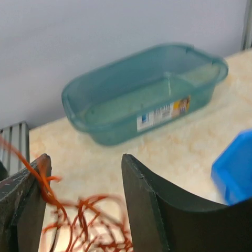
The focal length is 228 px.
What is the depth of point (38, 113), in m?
0.679
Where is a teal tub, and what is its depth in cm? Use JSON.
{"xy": [144, 92], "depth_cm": 64.0}
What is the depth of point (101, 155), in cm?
50.1
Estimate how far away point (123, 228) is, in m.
0.367
